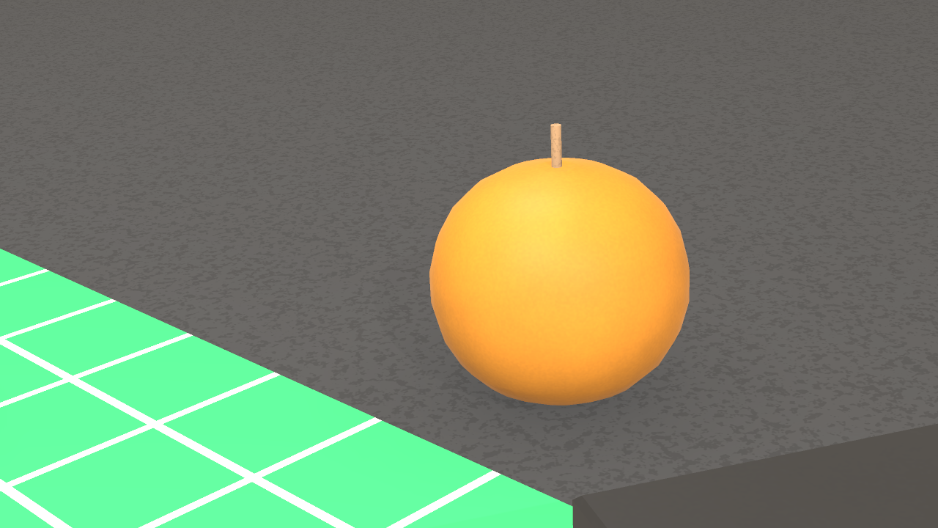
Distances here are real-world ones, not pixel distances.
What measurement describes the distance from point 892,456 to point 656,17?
0.661 meters

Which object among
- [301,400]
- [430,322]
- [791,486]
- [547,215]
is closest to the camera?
[791,486]

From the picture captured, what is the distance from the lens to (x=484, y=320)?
0.319 metres

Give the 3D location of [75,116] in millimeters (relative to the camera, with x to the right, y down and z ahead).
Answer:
(-180, -67, 636)

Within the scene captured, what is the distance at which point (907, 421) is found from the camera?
0.328 meters

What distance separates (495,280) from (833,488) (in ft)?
0.550

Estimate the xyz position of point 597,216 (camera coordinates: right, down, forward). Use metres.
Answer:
(0.029, -0.011, 0.316)

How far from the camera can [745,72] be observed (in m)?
0.661

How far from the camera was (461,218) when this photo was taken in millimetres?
328

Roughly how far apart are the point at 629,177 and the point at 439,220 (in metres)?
0.151

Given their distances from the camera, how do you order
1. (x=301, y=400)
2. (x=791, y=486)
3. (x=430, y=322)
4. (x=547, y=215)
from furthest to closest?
(x=430, y=322), (x=301, y=400), (x=547, y=215), (x=791, y=486)

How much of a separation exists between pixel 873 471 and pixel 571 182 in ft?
0.572

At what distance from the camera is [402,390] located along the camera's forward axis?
1.166ft

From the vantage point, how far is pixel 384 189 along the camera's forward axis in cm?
51.4

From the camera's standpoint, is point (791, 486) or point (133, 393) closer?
point (791, 486)

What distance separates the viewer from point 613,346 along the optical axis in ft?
1.038

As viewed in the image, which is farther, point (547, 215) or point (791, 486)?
point (547, 215)

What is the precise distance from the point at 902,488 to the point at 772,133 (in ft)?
1.390

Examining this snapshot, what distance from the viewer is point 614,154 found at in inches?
21.41

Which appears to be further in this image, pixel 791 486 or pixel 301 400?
pixel 301 400

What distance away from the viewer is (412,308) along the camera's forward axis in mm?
406

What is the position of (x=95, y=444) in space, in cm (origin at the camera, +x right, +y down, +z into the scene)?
(-8.9, 4.3, 33.4)

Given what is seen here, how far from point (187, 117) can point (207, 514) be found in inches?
13.91
